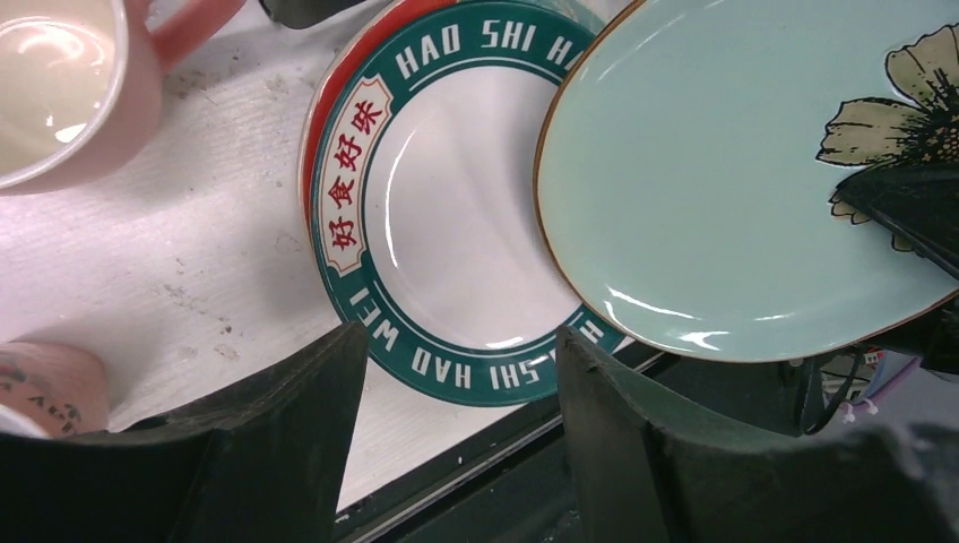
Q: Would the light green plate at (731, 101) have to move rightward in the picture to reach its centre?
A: no
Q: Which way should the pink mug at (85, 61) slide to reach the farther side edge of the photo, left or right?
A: right
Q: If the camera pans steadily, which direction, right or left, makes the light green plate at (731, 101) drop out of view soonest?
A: left
